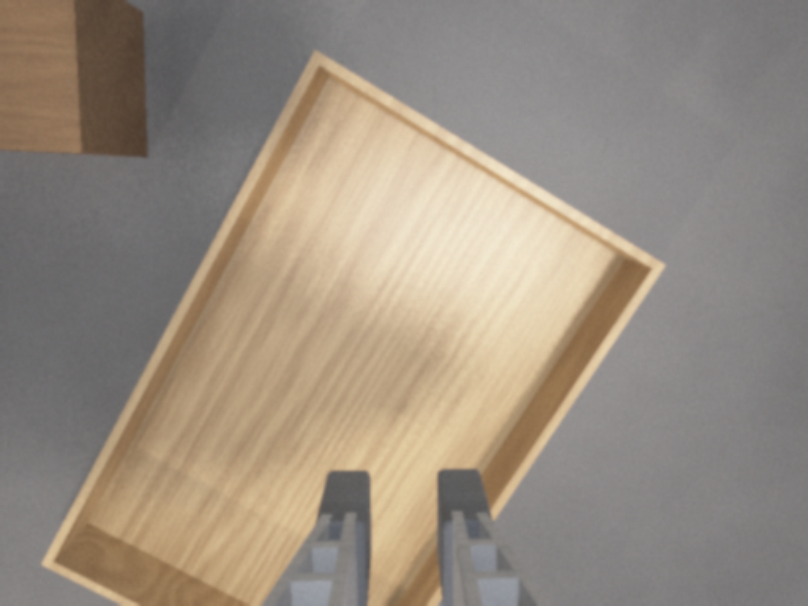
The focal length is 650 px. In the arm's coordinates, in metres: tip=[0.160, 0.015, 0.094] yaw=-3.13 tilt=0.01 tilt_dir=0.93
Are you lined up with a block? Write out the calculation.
Block: pixel (73, 78)
Going straight down, the gripper lands at: (403, 398)
Error right in the image ≈ -0.076 m
Error up in the image ≈ 0.094 m
Image right, in the arm's axes = (cos(yaw), sin(yaw)) = (cos(-3.13), sin(-3.13)) = (-1.000, -0.012)
Image up, in the arm's axes = (-sin(yaw), cos(yaw)) = (0.012, -1.000)
Move = error right · image right + error up · image up = -0.076 · (-1.000, -0.012) + 0.094 · (0.012, -1.000) = (0.077, -0.093) m
New position = tip + move = (0.160, 0.015) + (0.077, -0.093) = (0.237, -0.078) m
Length of the move = √(0.077² + (-0.093)²) = 0.121 m
Lined up (within 0.02 m)? 0.121 ≥ 0.02, so no
